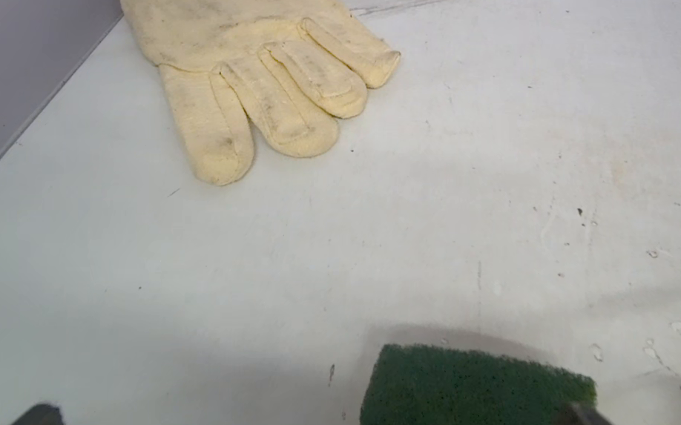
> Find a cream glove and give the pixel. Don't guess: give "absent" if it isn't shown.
(x=256, y=50)
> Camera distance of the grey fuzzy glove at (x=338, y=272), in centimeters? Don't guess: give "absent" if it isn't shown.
absent
